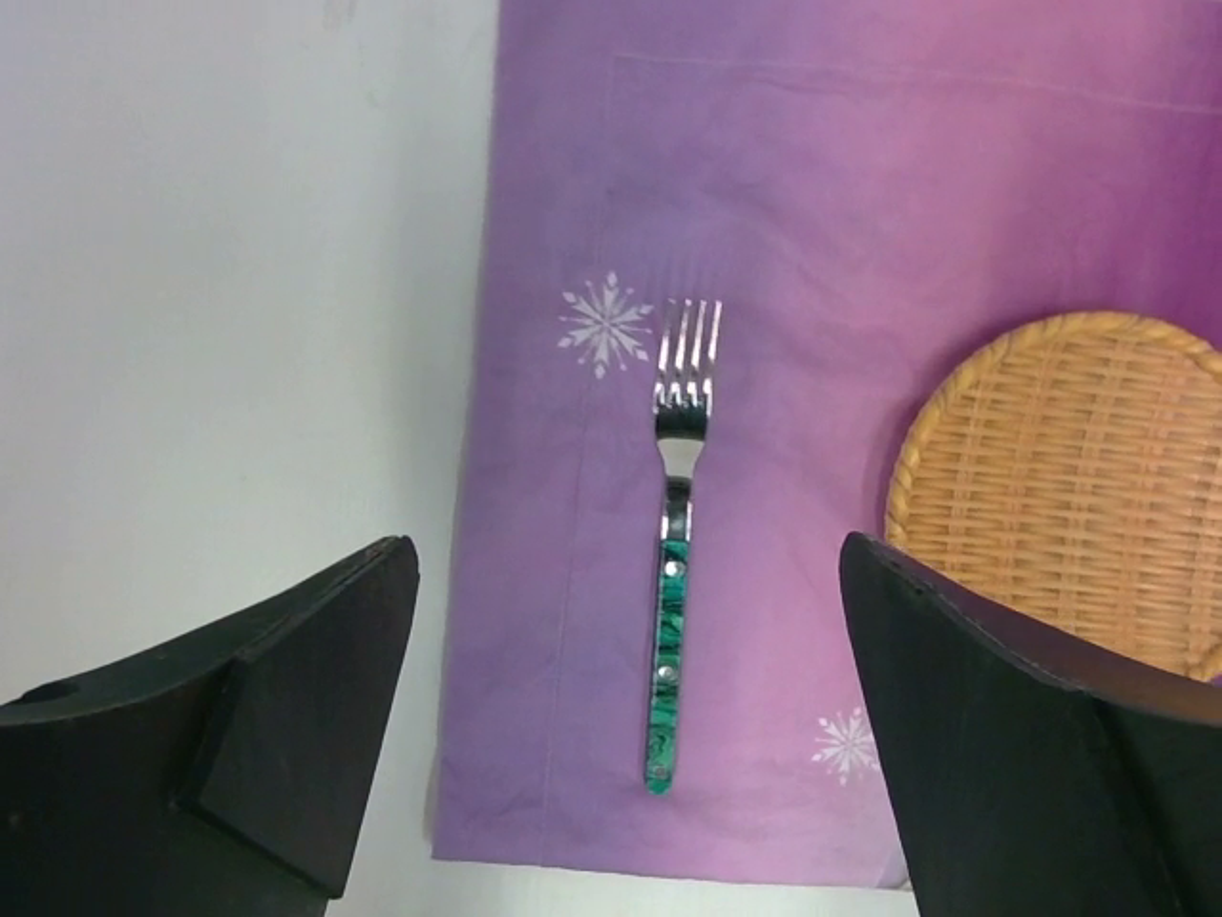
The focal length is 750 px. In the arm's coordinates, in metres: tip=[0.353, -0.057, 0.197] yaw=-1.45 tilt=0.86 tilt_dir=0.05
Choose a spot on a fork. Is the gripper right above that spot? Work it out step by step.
Fork: at (694, 319)
Going straight down, the gripper lands at: (601, 500)
Offset right in the picture ≈ 0.039 m
Offset up in the picture ≈ 0.076 m
Picture right, in the arm's axes = (cos(yaw), sin(yaw)) = (cos(-1.45), sin(-1.45)) = (0.121, -0.993)
Picture up, in the arm's axes = (-sin(yaw), cos(yaw)) = (0.993, 0.121)
Move = offset right × picture right + offset up × picture up = 0.039 × (0.121, -0.993) + 0.076 × (0.993, 0.121) = (0.080, -0.030) m
New position = tip + move = (0.353, -0.057) + (0.080, -0.030) = (0.433, -0.087) m
Distance to move = √(0.080² + (-0.030)²) = 0.085 m
Lined up (within 0.02 m)? 0.085 ≥ 0.02, so no
